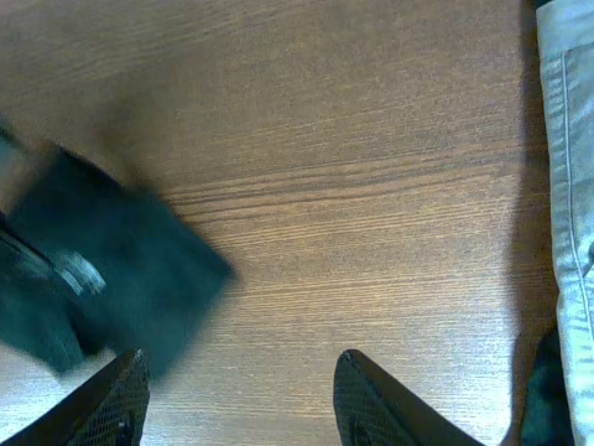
depth from camera for the T-shirt at (115, 268)
0.364 m
Is the T-shirt at (115, 268) right of the gripper or left of it?
Left
